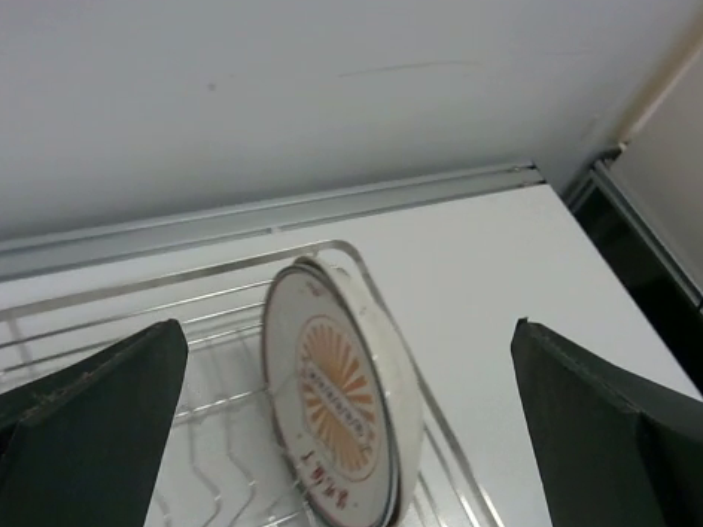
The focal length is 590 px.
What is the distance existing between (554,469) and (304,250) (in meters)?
0.535

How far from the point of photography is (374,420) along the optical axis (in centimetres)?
37.7

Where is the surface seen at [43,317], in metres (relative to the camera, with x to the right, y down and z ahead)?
(-0.275, 0.049, 0.530)

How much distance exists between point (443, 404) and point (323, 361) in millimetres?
183

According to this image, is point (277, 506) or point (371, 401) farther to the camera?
point (277, 506)

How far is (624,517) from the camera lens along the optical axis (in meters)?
0.083

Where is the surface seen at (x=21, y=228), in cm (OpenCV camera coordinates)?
(-33.2, -3.5, 59.5)

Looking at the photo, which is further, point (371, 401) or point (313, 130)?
point (313, 130)

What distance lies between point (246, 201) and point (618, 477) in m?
0.642

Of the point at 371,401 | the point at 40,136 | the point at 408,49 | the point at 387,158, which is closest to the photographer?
the point at 371,401

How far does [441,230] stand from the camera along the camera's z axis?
707mm

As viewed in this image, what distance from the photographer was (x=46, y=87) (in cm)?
48.8

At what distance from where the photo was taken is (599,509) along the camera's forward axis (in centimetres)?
9.3

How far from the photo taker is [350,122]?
663 millimetres

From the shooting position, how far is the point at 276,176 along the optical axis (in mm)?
686

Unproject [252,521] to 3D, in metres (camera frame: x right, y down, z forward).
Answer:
(-0.079, 0.207, 0.467)

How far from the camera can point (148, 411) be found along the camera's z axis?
0.126 m

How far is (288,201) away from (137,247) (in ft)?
0.585

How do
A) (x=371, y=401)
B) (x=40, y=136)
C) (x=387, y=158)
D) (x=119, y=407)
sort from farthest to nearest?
(x=387, y=158)
(x=40, y=136)
(x=371, y=401)
(x=119, y=407)

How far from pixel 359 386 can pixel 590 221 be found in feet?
2.445

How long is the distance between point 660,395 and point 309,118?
1.902 feet

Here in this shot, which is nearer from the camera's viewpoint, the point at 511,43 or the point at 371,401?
the point at 371,401

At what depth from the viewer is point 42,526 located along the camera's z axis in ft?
0.285
